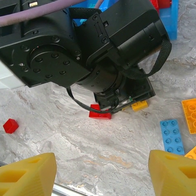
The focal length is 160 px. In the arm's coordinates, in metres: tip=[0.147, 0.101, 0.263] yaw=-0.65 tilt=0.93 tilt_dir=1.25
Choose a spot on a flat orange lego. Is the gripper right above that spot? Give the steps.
Flat orange lego: at (195, 115)
Going straight down, the gripper lands at: (153, 164)
Offset right in the image ≈ 0.088 m
Offset up in the image ≈ 0.079 m
Image right, in the arm's axes = (cos(yaw), sin(yaw)) = (cos(-0.65), sin(-0.65)) = (0.796, -0.605)
Image up, in the arm's axes = (-sin(yaw), cos(yaw)) = (0.605, 0.796)
Move = offset right * image right + offset up * image up = 0.088 * (0.796, -0.605) + 0.079 * (0.605, 0.796) = (0.118, 0.010) m
Goal = tip + move = (0.147, 0.101) + (0.118, 0.010) = (0.265, 0.111) m
Distance to move = sqrt(0.118^2 + 0.010^2) = 0.118 m
Lined up (within 0.02 m)? 0.118 >= 0.02, so no
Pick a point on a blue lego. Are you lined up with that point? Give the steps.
Blue lego: at (172, 136)
Going straight down, the gripper lands at: (153, 164)
Offset right in the image ≈ 0.042 m
Offset up in the image ≈ 0.046 m
Image right, in the arm's axes = (cos(yaw), sin(yaw)) = (cos(-0.65), sin(-0.65)) = (0.796, -0.605)
Image up, in the arm's axes = (-sin(yaw), cos(yaw)) = (0.605, 0.796)
Move = offset right * image right + offset up * image up = 0.042 * (0.796, -0.605) + 0.046 * (0.605, 0.796) = (0.061, 0.011) m
Goal = tip + move = (0.147, 0.101) + (0.061, 0.011) = (0.208, 0.112) m
Distance to move = sqrt(0.061^2 + 0.011^2) = 0.062 m
Lined up (within 0.02 m)? 0.062 >= 0.02, so no
